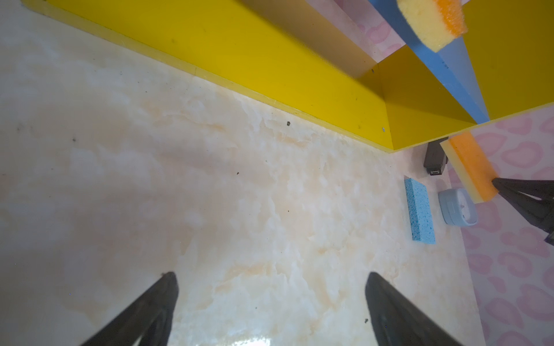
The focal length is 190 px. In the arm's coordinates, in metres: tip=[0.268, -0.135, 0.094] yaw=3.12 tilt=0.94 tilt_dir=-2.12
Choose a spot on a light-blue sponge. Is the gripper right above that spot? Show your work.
Light-blue sponge: at (416, 190)
Where the gripper would land: (208, 265)
Error right in the picture ≈ 0.428 m
Error up in the picture ≈ 0.110 m
Picture right, in the arm's axes = (cos(yaw), sin(yaw)) = (cos(3.12), sin(3.12)) = (-1.000, 0.022)
Picture up, in the arm's axes = (-sin(yaw), cos(yaw)) = (-0.022, -1.000)
Move = error right × picture right + error up × picture up = 0.428 × (-1.000, 0.022) + 0.110 × (-0.022, -1.000) = (-0.430, -0.101) m
Target = tip + move = (0.268, -0.135) + (-0.430, -0.101) = (-0.162, -0.236) m
Length of the move = √((-0.430)² + (-0.101)²) = 0.442 m
Lined up (within 0.02 m)? 0.442 ≥ 0.02, so no
